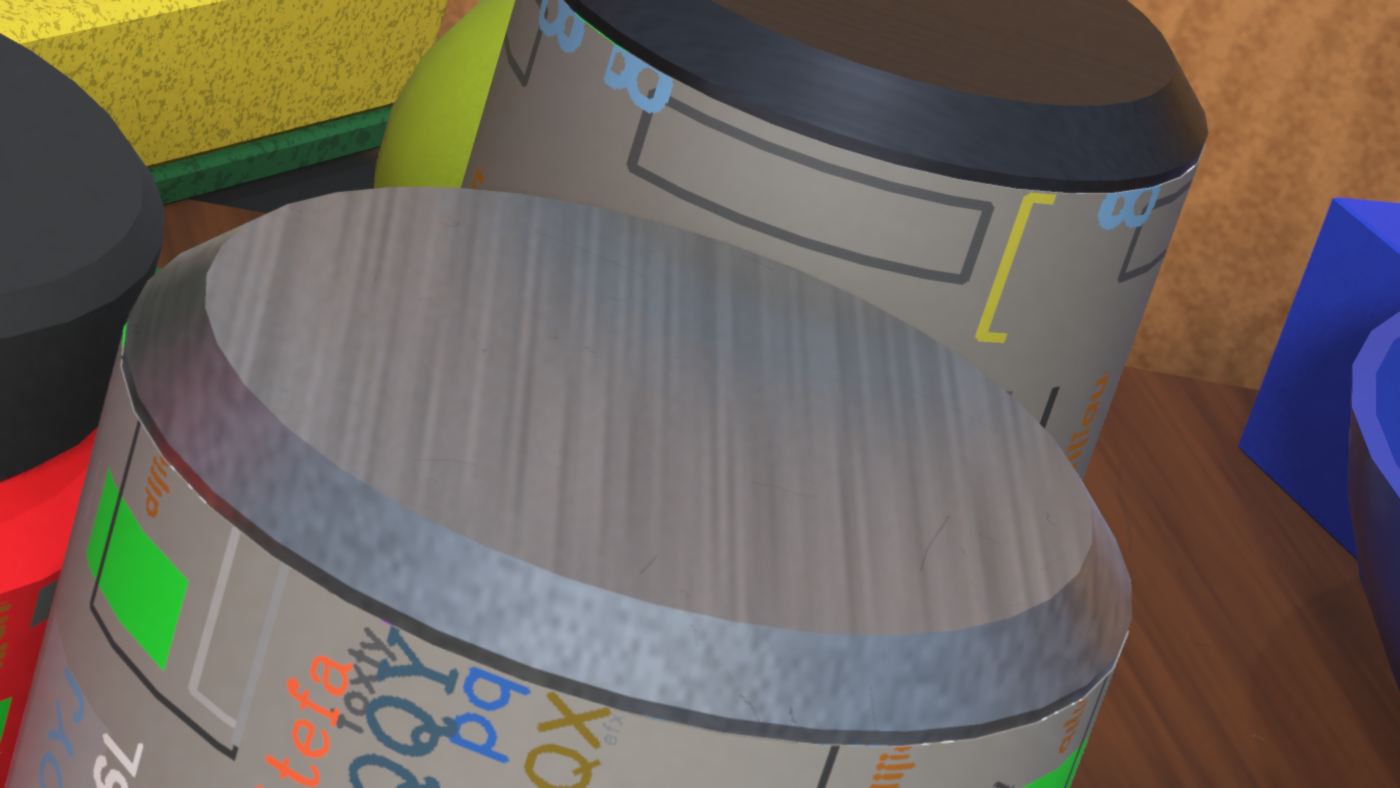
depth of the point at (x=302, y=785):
9.7 in
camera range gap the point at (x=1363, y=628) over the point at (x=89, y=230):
11.4 in
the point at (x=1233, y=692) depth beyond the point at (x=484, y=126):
8.8 in
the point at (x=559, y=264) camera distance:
11.1 in
